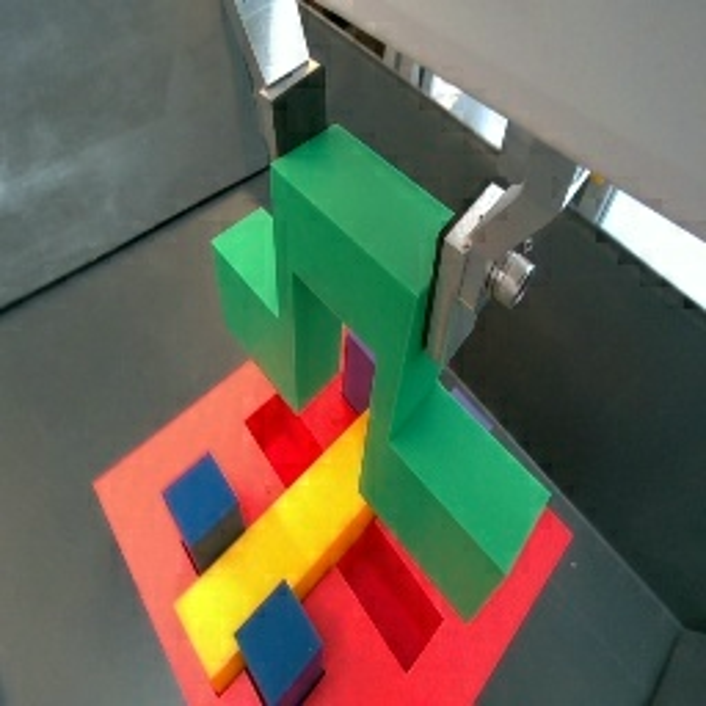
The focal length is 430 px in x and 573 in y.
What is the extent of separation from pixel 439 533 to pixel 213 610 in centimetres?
13.4

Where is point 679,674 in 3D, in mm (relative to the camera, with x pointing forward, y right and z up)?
(290, 227, -164)

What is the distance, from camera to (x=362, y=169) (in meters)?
0.149

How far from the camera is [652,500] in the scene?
312mm

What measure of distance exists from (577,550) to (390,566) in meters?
0.165

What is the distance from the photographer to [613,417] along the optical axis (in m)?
0.319

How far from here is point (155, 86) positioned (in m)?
0.479

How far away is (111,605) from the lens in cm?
29.9

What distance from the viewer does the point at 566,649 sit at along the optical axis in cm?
30.6

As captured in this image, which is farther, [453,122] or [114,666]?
[453,122]

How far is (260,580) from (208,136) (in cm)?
41.2

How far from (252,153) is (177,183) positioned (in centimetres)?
9.7

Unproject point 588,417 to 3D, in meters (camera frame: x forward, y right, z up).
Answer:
(0.333, 0.190, -0.038)

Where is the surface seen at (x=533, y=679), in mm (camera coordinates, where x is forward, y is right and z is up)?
(295, 130, -170)

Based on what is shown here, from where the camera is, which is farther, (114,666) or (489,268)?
(114,666)

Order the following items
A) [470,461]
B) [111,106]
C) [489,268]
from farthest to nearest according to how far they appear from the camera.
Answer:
[111,106] > [470,461] > [489,268]

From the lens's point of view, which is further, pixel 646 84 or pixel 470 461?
pixel 470 461

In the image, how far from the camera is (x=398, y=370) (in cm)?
13.9

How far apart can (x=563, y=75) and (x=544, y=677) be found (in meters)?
0.325

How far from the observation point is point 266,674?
7.51 inches

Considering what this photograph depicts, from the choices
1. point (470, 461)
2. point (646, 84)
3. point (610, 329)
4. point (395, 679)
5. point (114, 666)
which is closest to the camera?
point (646, 84)

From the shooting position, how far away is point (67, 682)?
0.276m

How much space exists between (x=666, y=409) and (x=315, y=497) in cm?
24.2
